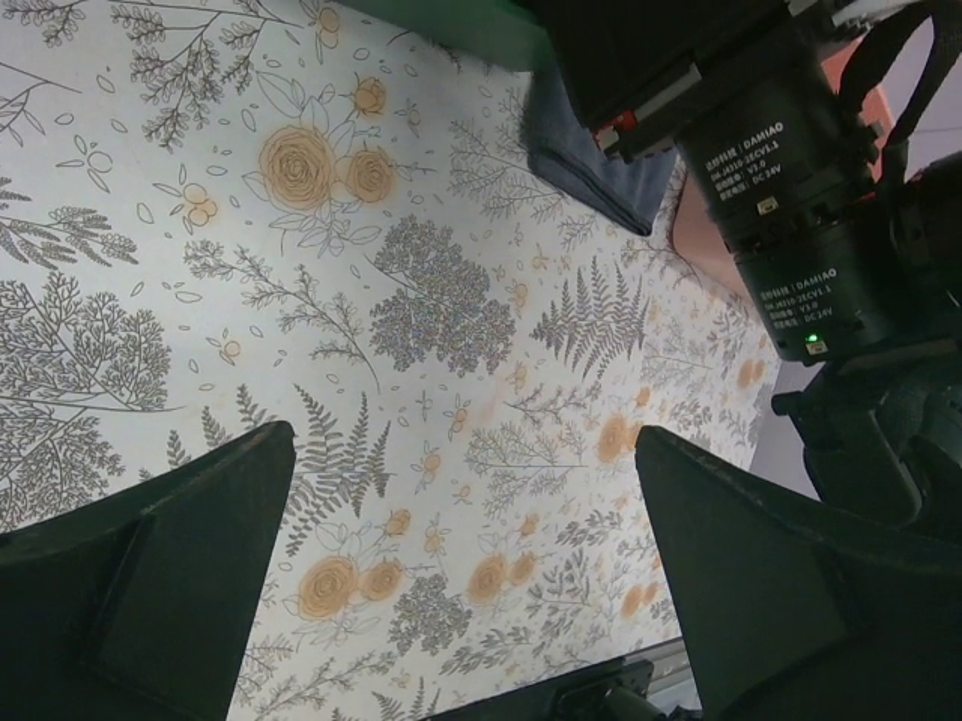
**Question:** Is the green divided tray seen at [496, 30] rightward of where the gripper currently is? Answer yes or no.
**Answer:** yes

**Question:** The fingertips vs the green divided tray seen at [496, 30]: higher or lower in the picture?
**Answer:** The fingertips are lower in the picture.

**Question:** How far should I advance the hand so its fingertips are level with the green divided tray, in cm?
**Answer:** It's 24.1 cm.

